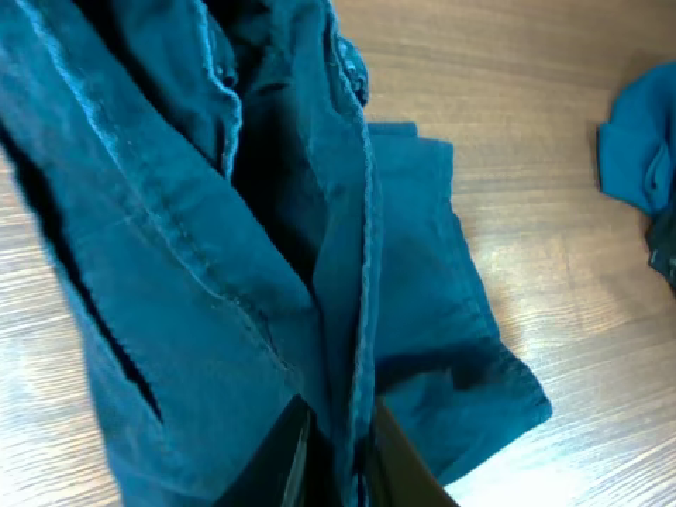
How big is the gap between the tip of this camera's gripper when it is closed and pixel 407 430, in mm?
243

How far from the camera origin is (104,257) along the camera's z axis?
0.850ft

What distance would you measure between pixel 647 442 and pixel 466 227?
0.911 feet

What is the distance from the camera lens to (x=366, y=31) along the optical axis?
1.287 feet

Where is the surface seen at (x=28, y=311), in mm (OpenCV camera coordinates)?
(-174, 33, 256)

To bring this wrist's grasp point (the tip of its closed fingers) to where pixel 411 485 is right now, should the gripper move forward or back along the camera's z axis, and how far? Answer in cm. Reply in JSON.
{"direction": "back", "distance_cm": 3.6}

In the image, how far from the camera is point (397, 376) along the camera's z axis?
1.060ft

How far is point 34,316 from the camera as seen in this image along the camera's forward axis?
0.842ft

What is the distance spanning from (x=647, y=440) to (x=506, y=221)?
0.831 ft

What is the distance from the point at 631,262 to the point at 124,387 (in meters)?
0.485

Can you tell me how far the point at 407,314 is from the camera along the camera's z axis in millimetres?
342

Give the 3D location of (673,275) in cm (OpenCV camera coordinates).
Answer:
(23.1, 1.5, 30.9)

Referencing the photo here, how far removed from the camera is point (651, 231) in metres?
0.484

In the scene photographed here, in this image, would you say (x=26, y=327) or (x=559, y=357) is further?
(x=559, y=357)

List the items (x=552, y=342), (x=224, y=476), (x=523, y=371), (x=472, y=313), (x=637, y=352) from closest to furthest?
(x=224, y=476), (x=523, y=371), (x=472, y=313), (x=552, y=342), (x=637, y=352)

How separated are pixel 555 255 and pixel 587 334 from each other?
8.0cm

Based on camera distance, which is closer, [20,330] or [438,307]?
[20,330]

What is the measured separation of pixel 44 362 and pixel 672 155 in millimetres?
625

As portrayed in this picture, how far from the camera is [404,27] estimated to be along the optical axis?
0.411 meters

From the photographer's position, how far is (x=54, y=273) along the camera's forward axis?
10.41 inches

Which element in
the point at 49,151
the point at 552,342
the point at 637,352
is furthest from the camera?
the point at 637,352

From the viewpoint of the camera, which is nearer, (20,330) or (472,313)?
(20,330)

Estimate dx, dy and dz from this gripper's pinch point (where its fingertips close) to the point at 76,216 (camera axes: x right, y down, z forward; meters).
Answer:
(-0.151, -0.056, 0.170)

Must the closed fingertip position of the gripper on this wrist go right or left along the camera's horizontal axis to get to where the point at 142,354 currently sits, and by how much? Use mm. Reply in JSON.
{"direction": "left", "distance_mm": 107}

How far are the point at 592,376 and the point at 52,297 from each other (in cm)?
43.7

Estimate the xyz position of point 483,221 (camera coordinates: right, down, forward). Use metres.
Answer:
(0.129, -0.028, 0.403)

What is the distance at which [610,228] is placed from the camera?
47.0 centimetres
